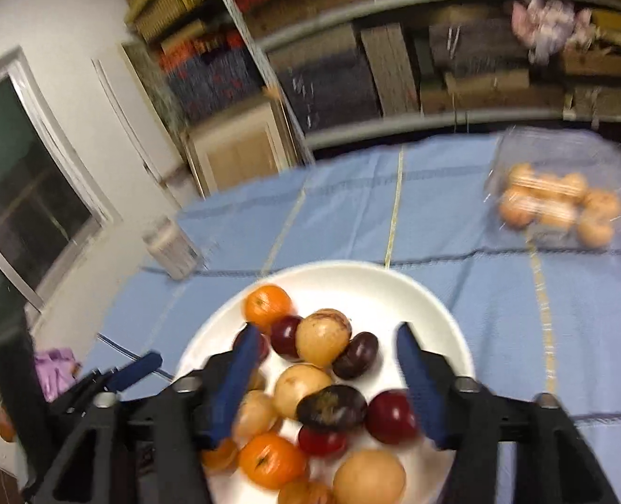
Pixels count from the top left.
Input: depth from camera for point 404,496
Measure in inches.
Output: 4.7 in
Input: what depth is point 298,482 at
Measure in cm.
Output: 13.9 cm
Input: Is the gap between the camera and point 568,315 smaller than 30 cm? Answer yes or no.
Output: yes
